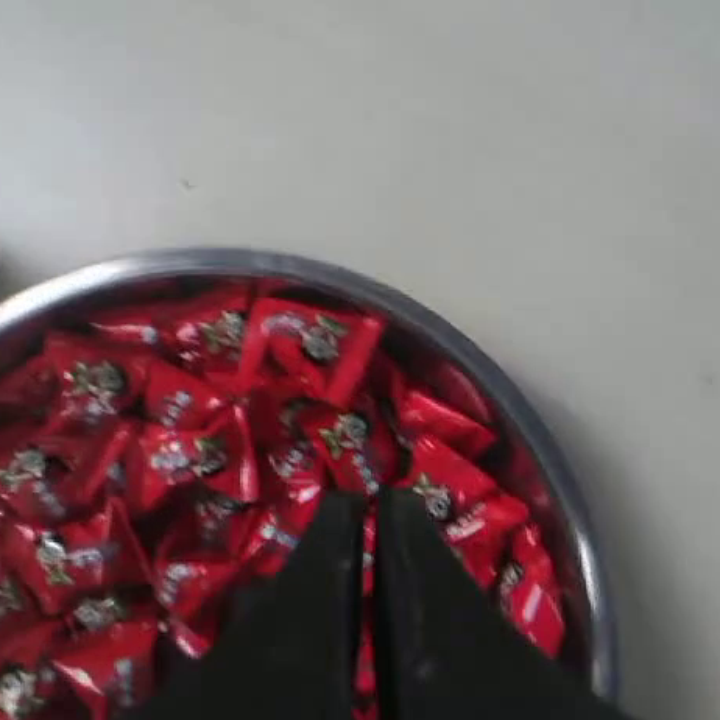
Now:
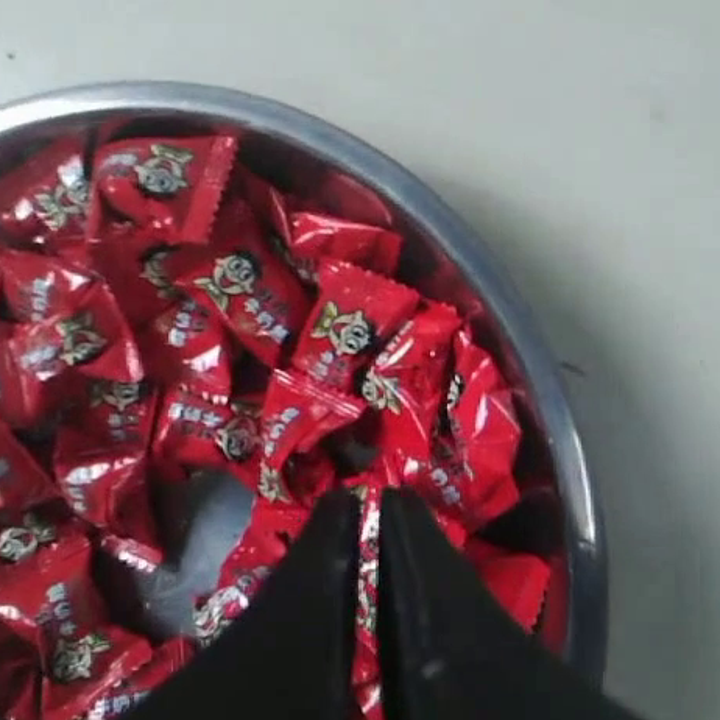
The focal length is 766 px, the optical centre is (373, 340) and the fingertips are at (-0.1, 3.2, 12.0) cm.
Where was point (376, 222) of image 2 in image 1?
[475, 416]
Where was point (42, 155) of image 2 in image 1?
[212, 291]
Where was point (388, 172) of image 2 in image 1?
[495, 378]
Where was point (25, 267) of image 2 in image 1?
[170, 378]
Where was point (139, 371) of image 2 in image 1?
[253, 494]
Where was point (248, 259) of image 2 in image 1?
[364, 422]
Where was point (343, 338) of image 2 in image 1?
[428, 507]
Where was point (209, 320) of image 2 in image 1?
[315, 461]
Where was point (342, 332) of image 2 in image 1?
[428, 502]
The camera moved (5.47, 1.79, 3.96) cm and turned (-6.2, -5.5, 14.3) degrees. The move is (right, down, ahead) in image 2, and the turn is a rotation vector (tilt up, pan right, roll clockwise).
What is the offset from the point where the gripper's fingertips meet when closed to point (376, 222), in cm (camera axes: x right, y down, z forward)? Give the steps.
Match in image 1: (475, 416)
Lens distortion: small
Without the rotation = (475, 416) rotated by (6.2, 5.5, -14.3) degrees = (556, 297)
Parallax in x = 556 − 376 = 180 px
Pixels from centre = 556 − 373 = 183 px
Depth = (focal length × move right − pixels from centre × move ahead) ÷ parallax = (766 × 5.47 − 183 × 3.96) ÷ 180 = (4190.02 − 724.68) ÷ 180 = 3465.34 ÷ 180 = 19.3 cm
Right of the camera = (x − centre x) × depth ÷ focal length = (376 − 373) × 19.3 ÷ 766 = 0.1 cm
Down from the camera = (y − centre y) × depth ÷ focal length = (222 − 340) × 19.3 ÷ 766 = -3.0 cm
From the fingertips = (right, down, depth) − fingertips = (0.1, -3.0, 19.3) − (-0.1, 3.2, 12.0) = (0.2, -6.2, 7.3) cm
Between the fingers? no
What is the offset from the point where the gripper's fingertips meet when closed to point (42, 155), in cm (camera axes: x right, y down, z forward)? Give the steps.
Match in image 1: (212, 291)
Lens distortion: small
Without the rotation = (212, 291) rotated by (6.2, 5.5, -14.3) degrees = (268, 241)
Parallax in x = 268 − 42 = 226 px
Pixels from centre = 268 − 373 = -105 px
Depth = (focal length × move right − pixels from centre × move ahead) ÷ parallax = (766 × 5.47 − (-105) × 3.96) ÷ 226 = (4190.02 − (-415.8)) ÷ 226 = 4605.82 ÷ 226 = 20.4 cm
Right of the camera = (x − centre x) × depth ÷ focal length = (42 − 373) × 20.4 ÷ 766 = -8.8 cm
Down from the camera = (y − centre y) × depth ÷ focal length = (155 − 340) × 20.4 ÷ 766 = -4.9 cm
From the fingertips = (right, down, depth) − fingertips = (-8.8, -4.9, 20.4) − (-0.1, 3.2, 12.0) = (-8.7, -8.1, 8.4) cm
Between the fingers? no
